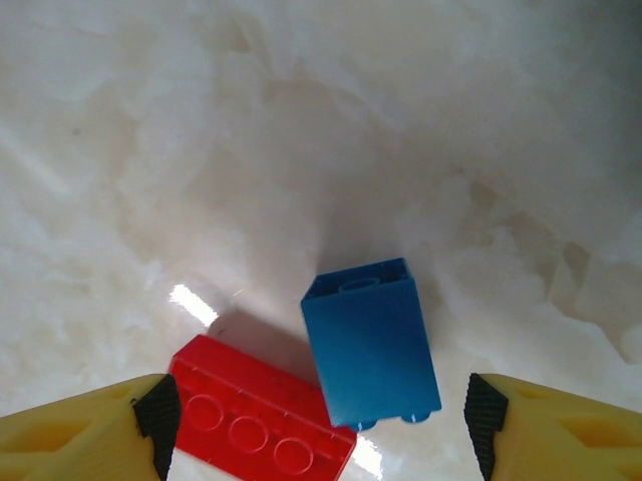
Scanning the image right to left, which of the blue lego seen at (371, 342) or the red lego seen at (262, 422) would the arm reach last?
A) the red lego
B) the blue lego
A
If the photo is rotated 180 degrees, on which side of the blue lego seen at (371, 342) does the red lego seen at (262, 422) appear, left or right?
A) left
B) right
B
